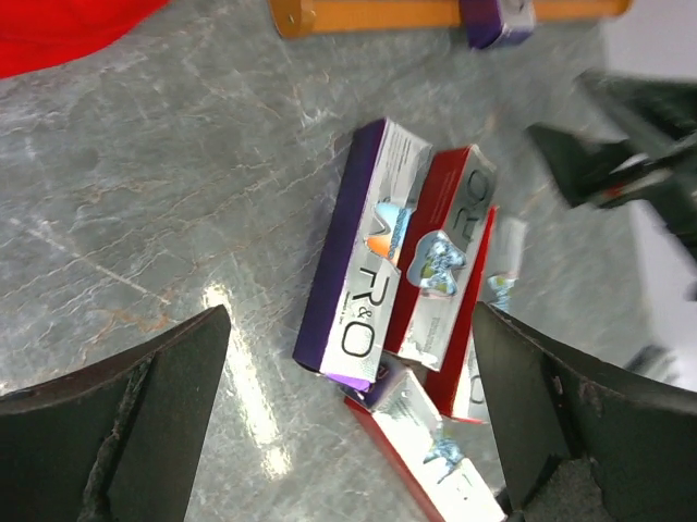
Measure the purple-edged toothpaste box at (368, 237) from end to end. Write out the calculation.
Real span ≈ 18.7 cm
Endpoints: (331, 377), (398, 125)
Span in pixels = √((398 − 331)² + (377 − 125)²) = 261 px
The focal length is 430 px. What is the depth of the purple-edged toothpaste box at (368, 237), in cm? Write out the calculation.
Distance from the camera = focal length × real span ÷ span in pixels = 430 × 18.7 ÷ 261 = 30.8 cm
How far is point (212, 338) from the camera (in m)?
0.13
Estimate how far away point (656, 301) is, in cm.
64.0
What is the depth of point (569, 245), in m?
0.52
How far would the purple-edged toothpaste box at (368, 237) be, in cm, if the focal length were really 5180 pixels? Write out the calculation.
Distance from the camera = focal length × real span ÷ span in pixels = 5180 × 18.7 ÷ 261 = 371.1 cm
